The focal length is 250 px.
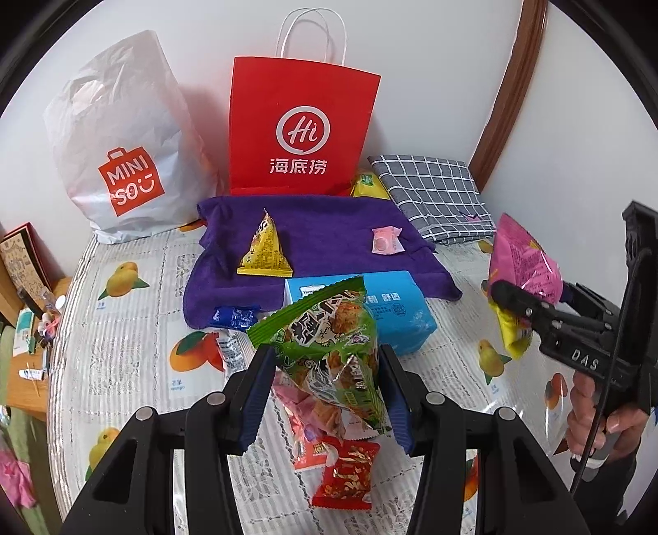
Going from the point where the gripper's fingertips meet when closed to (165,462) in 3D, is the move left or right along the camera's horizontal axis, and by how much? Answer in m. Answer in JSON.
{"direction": "left", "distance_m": 0.047}

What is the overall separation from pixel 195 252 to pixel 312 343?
0.29m

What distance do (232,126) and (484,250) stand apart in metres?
0.57

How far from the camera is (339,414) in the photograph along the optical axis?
160mm

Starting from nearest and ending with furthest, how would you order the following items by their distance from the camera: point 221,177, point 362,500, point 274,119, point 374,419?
point 374,419 < point 362,500 < point 274,119 < point 221,177

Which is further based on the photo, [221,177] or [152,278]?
[221,177]

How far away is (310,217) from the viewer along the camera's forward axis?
43.2cm

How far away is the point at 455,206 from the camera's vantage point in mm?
534

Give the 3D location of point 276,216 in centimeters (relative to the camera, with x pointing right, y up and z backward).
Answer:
(-8.0, 11.9, -41.4)

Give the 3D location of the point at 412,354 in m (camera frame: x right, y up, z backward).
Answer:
(0.109, -0.084, -0.291)

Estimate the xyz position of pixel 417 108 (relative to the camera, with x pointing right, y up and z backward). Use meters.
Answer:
(0.216, 0.411, -0.449)

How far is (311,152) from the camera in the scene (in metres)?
0.37

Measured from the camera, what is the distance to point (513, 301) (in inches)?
5.54

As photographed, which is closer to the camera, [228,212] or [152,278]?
[152,278]

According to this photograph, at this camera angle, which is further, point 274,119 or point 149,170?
point 274,119

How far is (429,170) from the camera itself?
1.744ft

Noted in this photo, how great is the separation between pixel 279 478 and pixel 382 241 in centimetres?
36.0

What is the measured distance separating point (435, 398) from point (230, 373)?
8.13 inches

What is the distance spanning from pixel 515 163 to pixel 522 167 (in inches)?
1.05

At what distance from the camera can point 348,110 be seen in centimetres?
32.5

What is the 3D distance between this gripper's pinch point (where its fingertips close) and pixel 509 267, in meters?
0.14

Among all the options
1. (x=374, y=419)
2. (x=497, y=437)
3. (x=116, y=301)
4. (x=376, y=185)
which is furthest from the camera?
(x=376, y=185)

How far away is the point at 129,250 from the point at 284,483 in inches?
15.13

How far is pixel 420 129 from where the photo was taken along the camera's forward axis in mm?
495

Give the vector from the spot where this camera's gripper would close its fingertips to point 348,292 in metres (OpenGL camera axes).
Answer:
(0.014, 0.031, -0.005)

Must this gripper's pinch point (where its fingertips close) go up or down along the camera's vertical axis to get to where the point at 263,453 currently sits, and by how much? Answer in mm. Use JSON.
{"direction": "down", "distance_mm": 117}

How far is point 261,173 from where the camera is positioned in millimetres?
374
